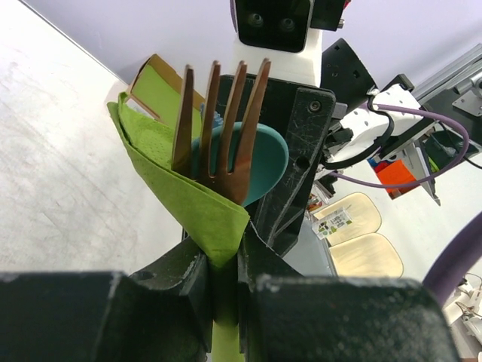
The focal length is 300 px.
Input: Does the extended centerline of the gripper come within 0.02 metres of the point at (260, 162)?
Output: no
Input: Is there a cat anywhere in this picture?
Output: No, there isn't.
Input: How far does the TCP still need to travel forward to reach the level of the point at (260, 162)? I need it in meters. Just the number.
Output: 0.007
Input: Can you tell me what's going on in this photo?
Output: A black gripper holds a copper-coloured fork and a folded green cloth above a pale surface, with a teal rounded object behind the fork and white and black robot arms in the background.
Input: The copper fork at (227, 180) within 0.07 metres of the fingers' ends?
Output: yes
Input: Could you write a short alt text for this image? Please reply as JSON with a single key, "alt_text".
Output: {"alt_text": "A robot gripper holding a copper-coloured fork and a green cloth, with robot arms in the background"}
